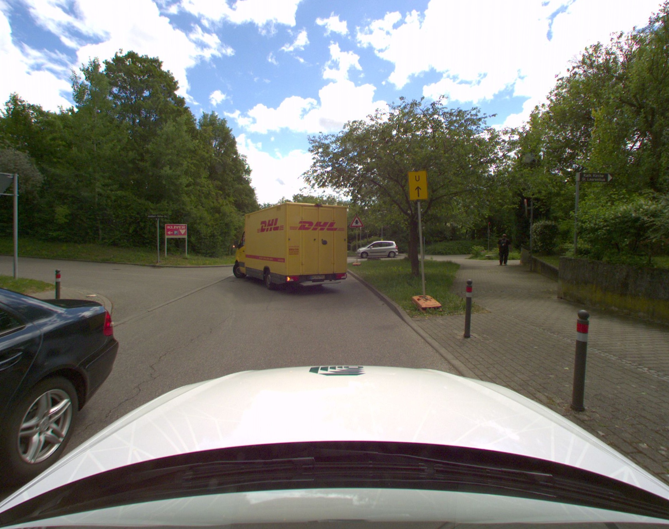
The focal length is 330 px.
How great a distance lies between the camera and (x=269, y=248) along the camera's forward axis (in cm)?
1063

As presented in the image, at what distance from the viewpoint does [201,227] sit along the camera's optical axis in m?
21.9

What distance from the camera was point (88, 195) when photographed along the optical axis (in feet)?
57.2

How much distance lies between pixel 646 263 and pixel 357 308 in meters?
5.48

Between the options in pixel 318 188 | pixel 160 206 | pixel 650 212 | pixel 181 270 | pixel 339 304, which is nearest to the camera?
pixel 650 212

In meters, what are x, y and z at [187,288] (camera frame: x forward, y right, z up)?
(11.11, -4.93, -0.79)

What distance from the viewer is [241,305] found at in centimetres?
824

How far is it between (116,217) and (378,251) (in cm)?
1962

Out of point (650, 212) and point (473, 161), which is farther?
point (473, 161)

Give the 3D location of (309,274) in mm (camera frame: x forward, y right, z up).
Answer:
(9742, -748, -264)

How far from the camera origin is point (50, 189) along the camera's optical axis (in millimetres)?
19499

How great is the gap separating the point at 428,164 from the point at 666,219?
5.24 metres

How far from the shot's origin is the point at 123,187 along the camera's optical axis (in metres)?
20.8

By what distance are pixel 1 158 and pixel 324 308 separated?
19.3m

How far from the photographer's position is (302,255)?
376 inches

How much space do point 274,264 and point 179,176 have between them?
1498 centimetres

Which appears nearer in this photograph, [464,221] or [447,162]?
[447,162]

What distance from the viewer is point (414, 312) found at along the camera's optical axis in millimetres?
6889

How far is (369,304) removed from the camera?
8.13 metres

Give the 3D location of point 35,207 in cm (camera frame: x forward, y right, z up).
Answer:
(1879, -1733, 323)

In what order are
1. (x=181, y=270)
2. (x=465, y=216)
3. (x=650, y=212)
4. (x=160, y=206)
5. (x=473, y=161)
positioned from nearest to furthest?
(x=650, y=212), (x=473, y=161), (x=181, y=270), (x=465, y=216), (x=160, y=206)

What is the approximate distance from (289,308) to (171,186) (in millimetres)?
16640

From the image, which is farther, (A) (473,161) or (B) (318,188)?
(B) (318,188)
